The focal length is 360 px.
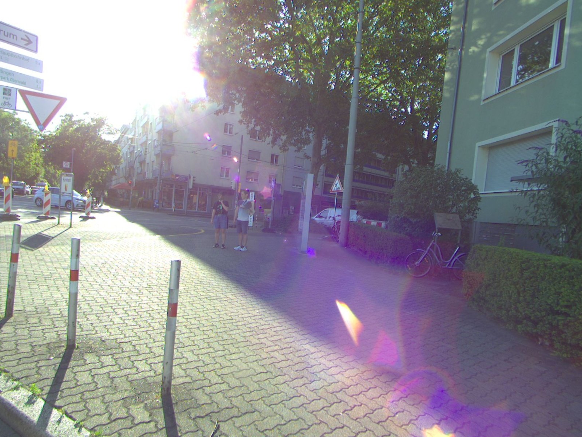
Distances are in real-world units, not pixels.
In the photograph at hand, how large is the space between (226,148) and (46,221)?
32852 millimetres

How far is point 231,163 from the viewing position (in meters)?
46.5

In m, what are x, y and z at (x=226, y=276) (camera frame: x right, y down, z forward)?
(-1.26, 1.09, 6.95)

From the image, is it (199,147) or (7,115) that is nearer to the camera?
(199,147)

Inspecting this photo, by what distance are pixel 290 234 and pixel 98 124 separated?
3135cm

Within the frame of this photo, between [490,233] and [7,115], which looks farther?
[7,115]

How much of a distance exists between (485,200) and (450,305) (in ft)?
20.9

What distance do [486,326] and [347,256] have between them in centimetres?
664

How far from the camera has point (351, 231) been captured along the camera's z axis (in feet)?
44.4

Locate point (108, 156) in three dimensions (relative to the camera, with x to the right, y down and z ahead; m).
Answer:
(-20.47, -6.67, 39.30)

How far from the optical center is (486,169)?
12049 mm

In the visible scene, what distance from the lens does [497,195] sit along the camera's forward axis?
1085 cm

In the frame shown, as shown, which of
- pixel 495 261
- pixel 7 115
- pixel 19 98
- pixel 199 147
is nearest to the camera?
pixel 495 261

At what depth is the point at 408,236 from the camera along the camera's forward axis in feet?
32.1

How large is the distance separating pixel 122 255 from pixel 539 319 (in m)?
7.67

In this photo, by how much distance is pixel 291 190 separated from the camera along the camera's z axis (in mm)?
51854

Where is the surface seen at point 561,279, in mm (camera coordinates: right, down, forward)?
(2995, 654, 4129)

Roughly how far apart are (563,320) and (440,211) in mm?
5594

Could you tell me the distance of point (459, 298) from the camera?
6.96 metres

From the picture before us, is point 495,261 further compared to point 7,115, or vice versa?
point 7,115

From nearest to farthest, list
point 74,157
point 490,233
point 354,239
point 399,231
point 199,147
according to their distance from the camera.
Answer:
point 490,233, point 399,231, point 354,239, point 74,157, point 199,147

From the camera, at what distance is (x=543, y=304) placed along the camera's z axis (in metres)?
4.36

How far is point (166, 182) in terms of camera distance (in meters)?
41.9
